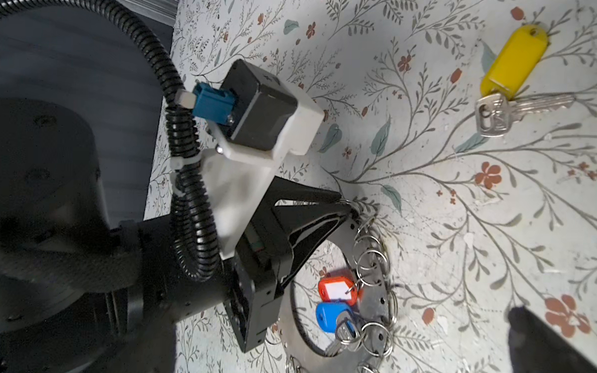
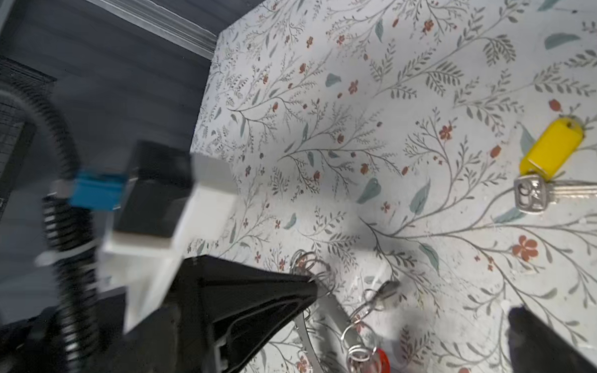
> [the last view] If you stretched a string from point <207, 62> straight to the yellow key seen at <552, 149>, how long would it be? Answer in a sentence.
The direct distance between point <207, 62> and the yellow key seen at <552, 149> works out to 33.6in.
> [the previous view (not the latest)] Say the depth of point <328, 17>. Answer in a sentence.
Along the camera's viewing axis, point <328, 17> is 13.0in out.
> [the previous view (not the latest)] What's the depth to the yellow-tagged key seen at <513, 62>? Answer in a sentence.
From where the picture was taken, the yellow-tagged key seen at <513, 62> is about 7.0in away.
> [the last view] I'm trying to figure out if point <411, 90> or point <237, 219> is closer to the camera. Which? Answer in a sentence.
Weighing point <411, 90> against point <237, 219> for camera distance, the nearer is point <411, 90>.
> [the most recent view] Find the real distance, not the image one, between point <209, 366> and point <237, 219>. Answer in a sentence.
The actual distance between point <209, 366> and point <237, 219> is close to 14.3in.
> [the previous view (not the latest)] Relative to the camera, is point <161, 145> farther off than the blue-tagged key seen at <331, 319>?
Yes
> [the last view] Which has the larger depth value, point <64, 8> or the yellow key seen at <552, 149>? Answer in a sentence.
Comparing how far point <64, 8> and the yellow key seen at <552, 149> are from the camera, the farther is point <64, 8>.
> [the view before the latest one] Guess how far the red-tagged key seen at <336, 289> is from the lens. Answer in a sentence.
The range from the camera to the red-tagged key seen at <336, 289> is 11.4in.
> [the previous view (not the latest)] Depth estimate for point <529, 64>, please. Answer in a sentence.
In camera coordinates, point <529, 64> has a depth of 6.8in.
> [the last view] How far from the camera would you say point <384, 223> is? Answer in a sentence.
The estimated depth of point <384, 223> from the camera is 12.5in.
